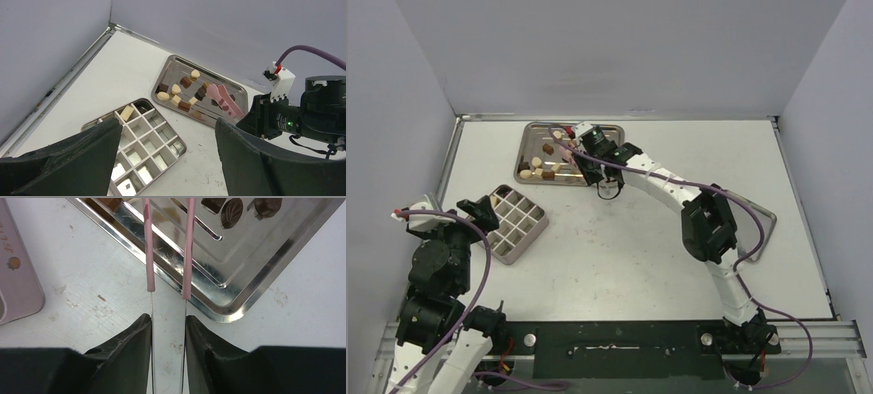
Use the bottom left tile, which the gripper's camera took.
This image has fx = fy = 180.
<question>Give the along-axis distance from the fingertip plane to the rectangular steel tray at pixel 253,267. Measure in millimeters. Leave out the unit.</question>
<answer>102</answer>
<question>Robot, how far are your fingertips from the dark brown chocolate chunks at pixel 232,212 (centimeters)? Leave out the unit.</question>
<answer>15.9</answer>
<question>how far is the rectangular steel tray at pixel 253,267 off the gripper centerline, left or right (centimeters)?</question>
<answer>11.5 right</answer>
